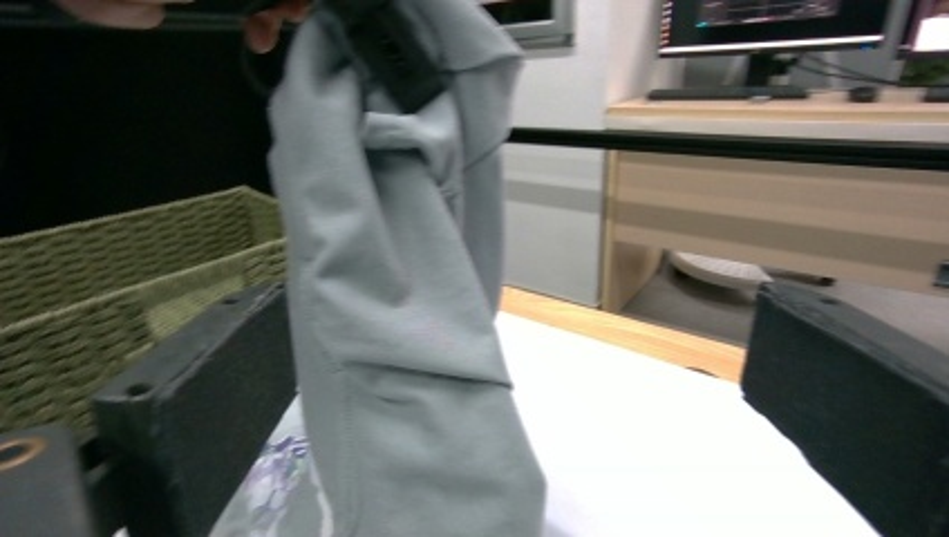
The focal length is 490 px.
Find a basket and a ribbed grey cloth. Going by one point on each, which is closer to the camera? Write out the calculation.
Basket: at (110, 278), depth ≈ 56.0 cm
Ribbed grey cloth: at (386, 177), depth ≈ 20.4 cm
Comparison: 20.4 < 56.0
Answer: ribbed grey cloth
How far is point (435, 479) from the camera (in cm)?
20.4
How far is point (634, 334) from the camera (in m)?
0.529
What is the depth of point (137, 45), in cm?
114.1
